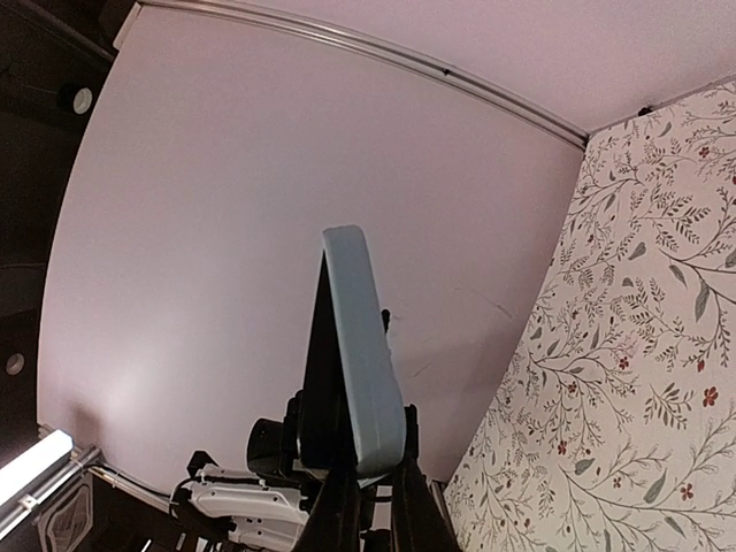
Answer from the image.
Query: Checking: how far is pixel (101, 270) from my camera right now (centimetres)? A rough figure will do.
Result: 65 cm
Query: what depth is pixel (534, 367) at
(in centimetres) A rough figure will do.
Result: 54 cm
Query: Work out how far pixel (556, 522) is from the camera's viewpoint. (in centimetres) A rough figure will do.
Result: 34 cm
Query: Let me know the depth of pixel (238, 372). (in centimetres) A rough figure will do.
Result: 68 cm
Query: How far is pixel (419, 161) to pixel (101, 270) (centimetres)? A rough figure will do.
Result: 64 cm
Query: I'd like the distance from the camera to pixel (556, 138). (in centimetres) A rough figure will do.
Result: 65 cm
